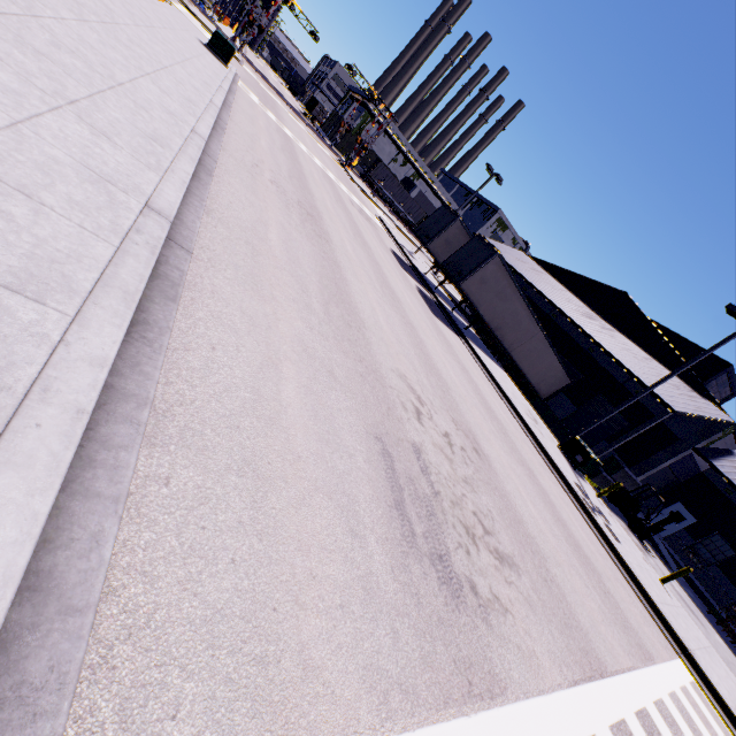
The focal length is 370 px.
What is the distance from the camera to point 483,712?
3525 mm

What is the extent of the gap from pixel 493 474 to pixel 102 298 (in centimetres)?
831

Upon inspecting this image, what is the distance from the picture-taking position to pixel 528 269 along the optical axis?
33.1m

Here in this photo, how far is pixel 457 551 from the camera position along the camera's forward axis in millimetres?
5145

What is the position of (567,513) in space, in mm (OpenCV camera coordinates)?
(6366, 4642, 11742)

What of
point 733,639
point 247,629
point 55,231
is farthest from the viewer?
point 733,639

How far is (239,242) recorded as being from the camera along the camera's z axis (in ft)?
22.0

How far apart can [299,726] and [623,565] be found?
13.8 meters

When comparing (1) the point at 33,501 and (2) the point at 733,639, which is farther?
(2) the point at 733,639

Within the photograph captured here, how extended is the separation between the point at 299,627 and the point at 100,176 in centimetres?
512

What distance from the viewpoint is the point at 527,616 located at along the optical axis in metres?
5.38

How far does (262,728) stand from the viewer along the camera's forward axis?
217 cm

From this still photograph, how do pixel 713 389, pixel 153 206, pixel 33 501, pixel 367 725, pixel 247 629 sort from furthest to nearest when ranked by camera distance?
pixel 713 389
pixel 153 206
pixel 367 725
pixel 247 629
pixel 33 501

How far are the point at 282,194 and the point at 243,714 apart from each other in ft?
40.8

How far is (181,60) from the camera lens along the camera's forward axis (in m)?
12.8

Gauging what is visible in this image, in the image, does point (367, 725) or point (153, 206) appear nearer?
point (367, 725)

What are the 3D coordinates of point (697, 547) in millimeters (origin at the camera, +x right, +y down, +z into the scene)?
(22593, 12341, 25234)

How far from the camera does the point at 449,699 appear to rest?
3.32 metres

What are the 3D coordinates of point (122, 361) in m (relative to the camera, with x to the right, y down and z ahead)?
(-2.03, -0.05, 3.05)

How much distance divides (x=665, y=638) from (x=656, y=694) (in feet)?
14.9

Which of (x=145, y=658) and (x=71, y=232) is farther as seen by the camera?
(x=71, y=232)

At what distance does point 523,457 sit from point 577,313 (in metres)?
19.7

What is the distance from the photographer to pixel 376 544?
3990mm
